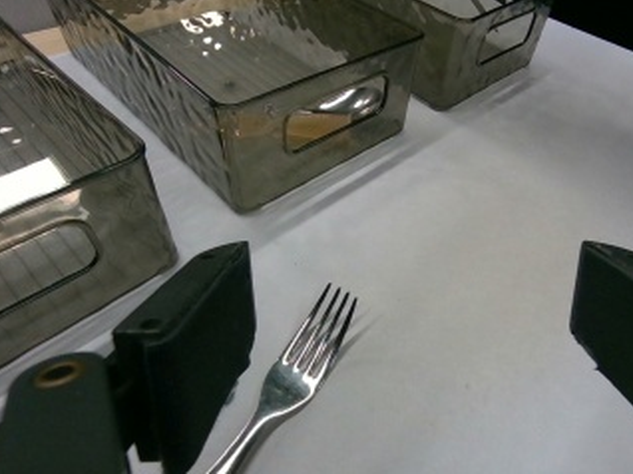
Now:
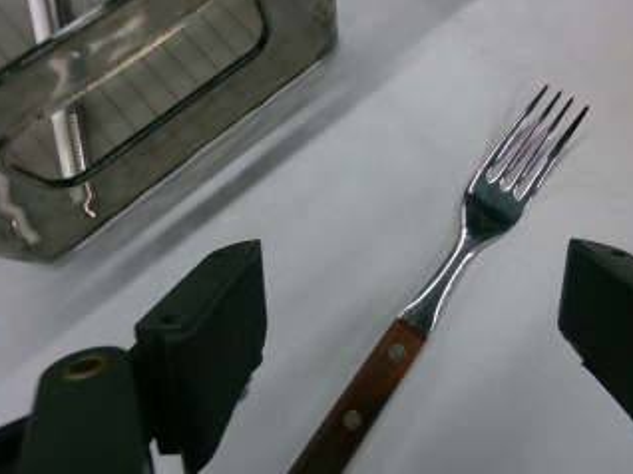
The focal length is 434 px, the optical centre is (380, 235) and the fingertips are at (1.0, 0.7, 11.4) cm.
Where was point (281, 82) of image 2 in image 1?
[123, 291]
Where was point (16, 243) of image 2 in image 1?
out of view
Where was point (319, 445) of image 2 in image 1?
out of view
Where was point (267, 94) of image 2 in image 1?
[108, 301]
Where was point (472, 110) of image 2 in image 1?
[281, 307]
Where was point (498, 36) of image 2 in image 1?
[308, 253]
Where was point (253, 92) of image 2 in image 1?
[95, 298]
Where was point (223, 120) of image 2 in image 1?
[62, 322]
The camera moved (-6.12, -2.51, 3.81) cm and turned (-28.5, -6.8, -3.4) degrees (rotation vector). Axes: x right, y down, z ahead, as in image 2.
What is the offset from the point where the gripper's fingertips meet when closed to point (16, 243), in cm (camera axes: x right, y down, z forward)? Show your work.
Same point in image 1: out of view, so can't triangulate
Depth ≈ 13.7 cm
Right of the camera = (x - centre x) * depth / focal length = (16 - 380) * 13.7 / 434 = -11.5 cm
Down from the camera = (y - centre y) * depth / focal length = (243 - 235) * 13.7 / 434 = 0.3 cm
From the fingertips = (right, down, depth) - fingertips = (-11.5, 0.3, 13.7) - (1.0, 0.7, 11.4) = (-12.5, -0.4, 2.3) cm
Would the fingertips close on that exact spot? no
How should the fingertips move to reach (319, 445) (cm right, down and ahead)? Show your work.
Same point in image 1: out of view, so can't triangulate
Depth ≈ 14.4 cm
Right of the camera = (x - centre x) * depth / focal length = (319 - 380) * 14.4 / 434 = -2.0 cm
Down from the camera = (y - centre y) * depth / focal length = (445 - 235) * 14.4 / 434 = 7.0 cm
From the fingertips = (right, down, depth) - fingertips = (-2.0, 7.0, 14.4) - (1.0, 0.7, 11.4) = (-3.0, 6.3, 3.0) cm
Would the fingertips close on that exact spot? no
